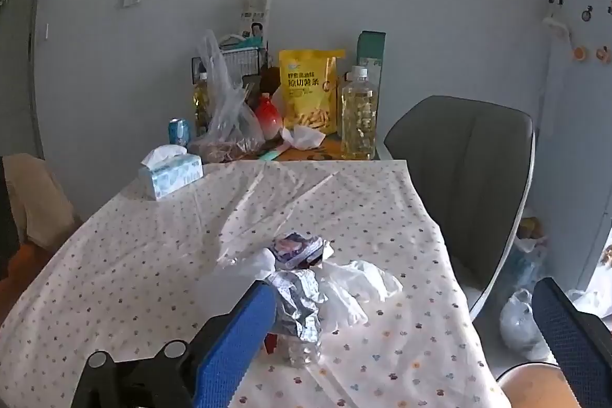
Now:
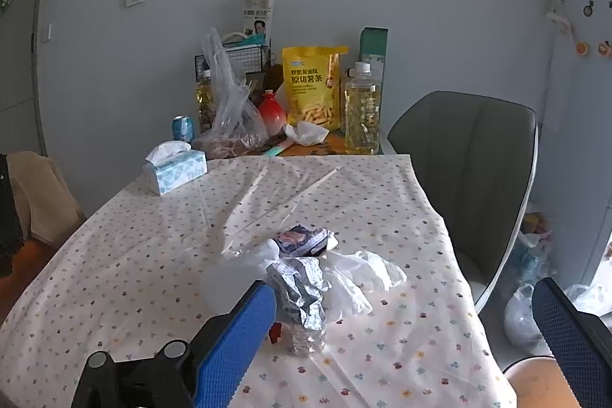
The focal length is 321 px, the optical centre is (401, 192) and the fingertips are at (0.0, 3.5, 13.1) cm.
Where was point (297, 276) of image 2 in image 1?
[293, 289]
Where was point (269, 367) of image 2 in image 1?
[265, 377]
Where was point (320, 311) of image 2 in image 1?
[316, 323]
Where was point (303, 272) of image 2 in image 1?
[299, 285]
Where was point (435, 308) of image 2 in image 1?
[430, 319]
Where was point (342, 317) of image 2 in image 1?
[338, 327]
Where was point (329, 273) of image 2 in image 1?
[325, 284]
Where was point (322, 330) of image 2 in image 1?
[318, 341]
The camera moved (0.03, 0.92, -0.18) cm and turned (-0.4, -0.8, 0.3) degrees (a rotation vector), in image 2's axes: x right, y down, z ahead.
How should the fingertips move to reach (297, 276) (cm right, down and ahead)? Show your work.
Match in image 1: (293, 289)
Lens distortion: too large to triangulate
Estimated depth: about 24.7 cm
Right of the camera: about -8.5 cm
Down from the camera: about 6.9 cm
Offset = (right, down, depth) - fingertips = (-8.5, 6.9, 24.7) - (0.0, 3.5, 13.1) = (-8.5, 3.4, 11.6) cm
Between the fingers? no
